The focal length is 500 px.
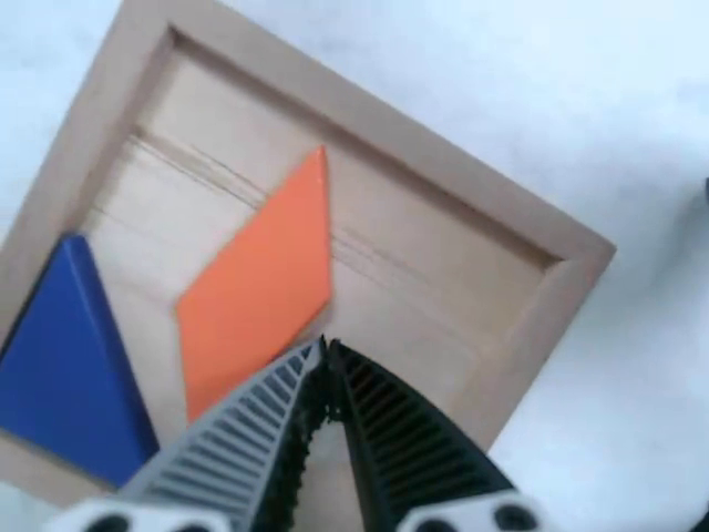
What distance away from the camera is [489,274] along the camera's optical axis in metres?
0.119

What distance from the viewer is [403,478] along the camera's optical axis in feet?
0.280

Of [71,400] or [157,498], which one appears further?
[71,400]

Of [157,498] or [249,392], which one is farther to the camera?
[249,392]

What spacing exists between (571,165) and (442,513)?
8.4 cm

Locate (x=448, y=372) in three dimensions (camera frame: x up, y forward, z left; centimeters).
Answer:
(-2.6, 12.3, -2.3)

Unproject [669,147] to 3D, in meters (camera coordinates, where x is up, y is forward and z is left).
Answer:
(0.028, 0.117, -0.074)

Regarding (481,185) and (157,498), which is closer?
(157,498)

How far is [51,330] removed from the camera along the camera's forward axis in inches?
4.63

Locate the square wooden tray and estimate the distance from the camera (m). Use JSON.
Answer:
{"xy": [521, 237], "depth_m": 0.116}

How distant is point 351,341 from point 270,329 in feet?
0.066

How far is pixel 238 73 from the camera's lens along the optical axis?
11.2 centimetres

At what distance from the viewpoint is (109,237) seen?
12.0 cm

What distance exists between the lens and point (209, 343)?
0.403ft

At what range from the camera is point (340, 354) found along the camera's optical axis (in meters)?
0.118

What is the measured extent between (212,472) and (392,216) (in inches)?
2.60

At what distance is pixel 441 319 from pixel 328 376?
30 millimetres

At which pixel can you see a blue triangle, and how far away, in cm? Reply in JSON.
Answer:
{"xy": [61, 371], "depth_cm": 11.9}

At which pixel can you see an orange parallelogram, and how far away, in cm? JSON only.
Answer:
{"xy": [260, 293], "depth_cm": 12.1}

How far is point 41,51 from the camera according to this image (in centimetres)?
11.3
